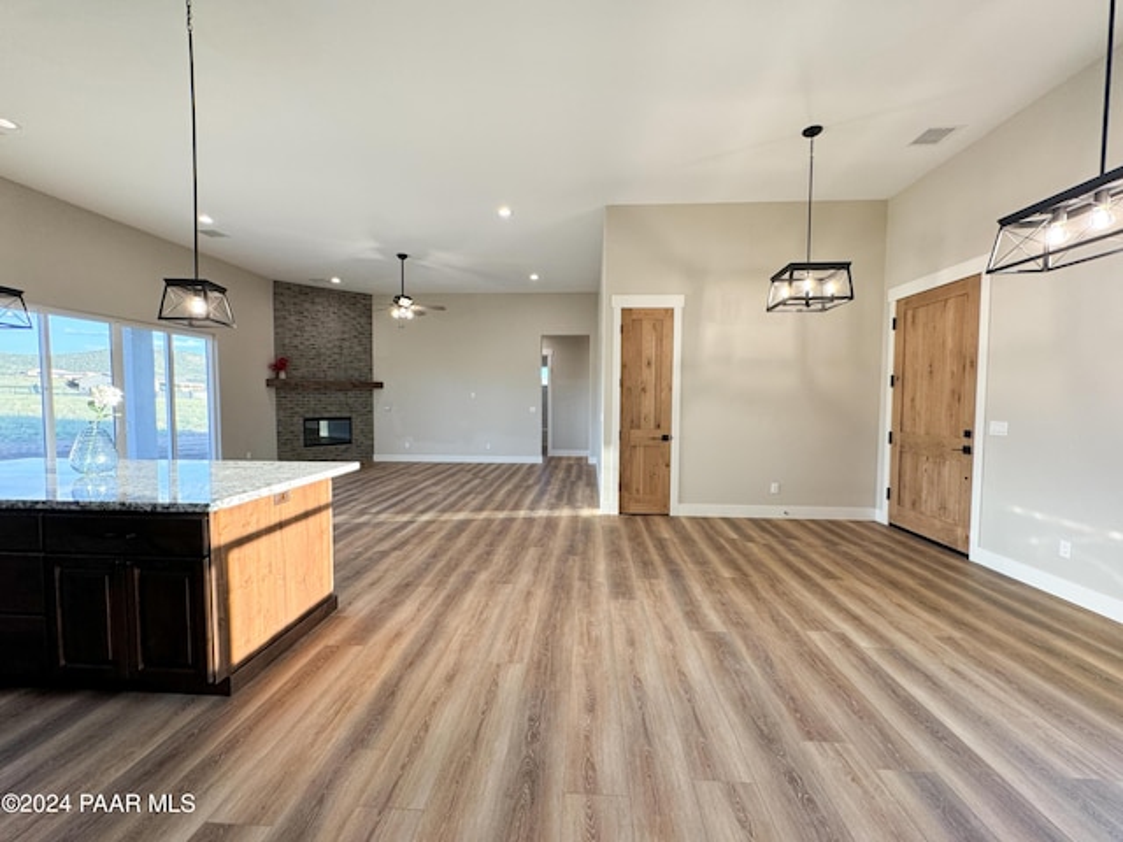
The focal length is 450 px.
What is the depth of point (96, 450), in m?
2.428
